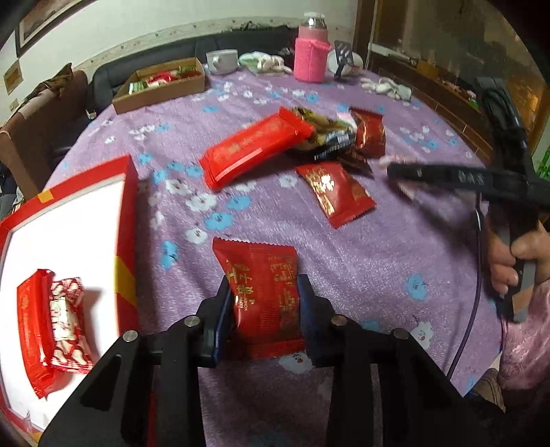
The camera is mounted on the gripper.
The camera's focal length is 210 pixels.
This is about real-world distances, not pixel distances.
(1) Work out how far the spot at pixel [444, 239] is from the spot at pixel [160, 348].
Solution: Estimated: 247 millimetres.
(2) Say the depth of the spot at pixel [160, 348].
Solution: It's roughly 63 millimetres from the lens.
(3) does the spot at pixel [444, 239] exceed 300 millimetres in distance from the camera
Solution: no
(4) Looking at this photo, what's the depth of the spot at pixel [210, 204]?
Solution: Maybe 180 millimetres.
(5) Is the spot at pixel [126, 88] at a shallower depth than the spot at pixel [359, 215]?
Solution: no
